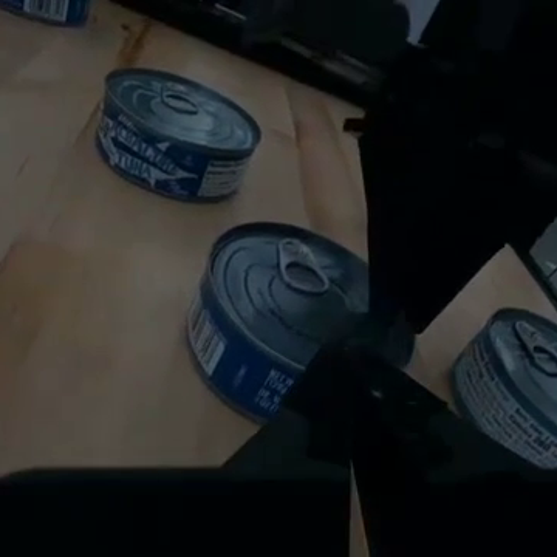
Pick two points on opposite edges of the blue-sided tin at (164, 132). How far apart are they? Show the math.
Real size: about 7.6 cm
Opposite edges: (102, 112), (248, 161)
Size in pixels = sqrt((248 - 102)^2 + (161 - 112)^2) = 154 px
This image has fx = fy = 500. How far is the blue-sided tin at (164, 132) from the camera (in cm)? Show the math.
Depth = focal length * real size / size in pixels = 500 * 7.6 / 154 = 24.7 cm
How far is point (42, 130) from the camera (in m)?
0.256
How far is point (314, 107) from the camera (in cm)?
48.2
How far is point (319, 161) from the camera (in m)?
0.385
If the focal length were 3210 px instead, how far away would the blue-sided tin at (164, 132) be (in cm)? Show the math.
Depth = focal length * real size / size in pixels = 3210 * 7.6 / 154 = 158.4 cm
